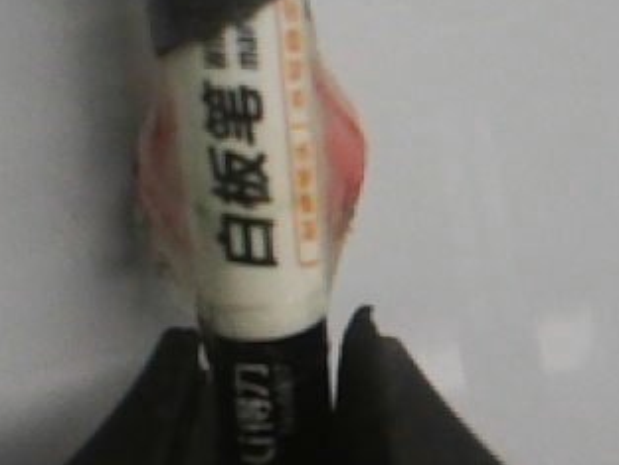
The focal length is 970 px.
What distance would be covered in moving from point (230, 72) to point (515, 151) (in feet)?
0.266

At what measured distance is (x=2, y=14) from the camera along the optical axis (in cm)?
13.2

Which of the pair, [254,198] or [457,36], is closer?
[254,198]

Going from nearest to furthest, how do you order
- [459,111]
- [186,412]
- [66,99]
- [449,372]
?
[186,412], [66,99], [459,111], [449,372]

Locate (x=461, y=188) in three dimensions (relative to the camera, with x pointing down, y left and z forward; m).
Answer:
(-0.007, -0.026, 0.165)

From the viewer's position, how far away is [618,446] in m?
0.197

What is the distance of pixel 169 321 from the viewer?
0.519 ft

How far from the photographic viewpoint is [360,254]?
0.549ft

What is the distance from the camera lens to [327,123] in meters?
0.105

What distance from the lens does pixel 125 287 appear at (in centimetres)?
15.4

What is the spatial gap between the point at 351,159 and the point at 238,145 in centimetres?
2.0

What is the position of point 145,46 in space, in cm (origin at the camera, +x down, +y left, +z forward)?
(-2.7, 2.4, 13.9)

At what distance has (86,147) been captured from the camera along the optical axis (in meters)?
0.143

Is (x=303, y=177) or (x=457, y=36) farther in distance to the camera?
(x=457, y=36)

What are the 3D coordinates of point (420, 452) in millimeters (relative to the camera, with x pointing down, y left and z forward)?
(19, -10, 86)

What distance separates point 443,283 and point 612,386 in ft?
0.143

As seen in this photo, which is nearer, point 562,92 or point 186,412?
point 186,412

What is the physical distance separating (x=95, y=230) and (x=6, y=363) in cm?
2.7

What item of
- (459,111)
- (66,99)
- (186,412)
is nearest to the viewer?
(186,412)

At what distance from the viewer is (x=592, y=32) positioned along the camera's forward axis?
15.8 cm

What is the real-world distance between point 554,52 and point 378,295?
0.167ft

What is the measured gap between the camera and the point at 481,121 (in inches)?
6.33
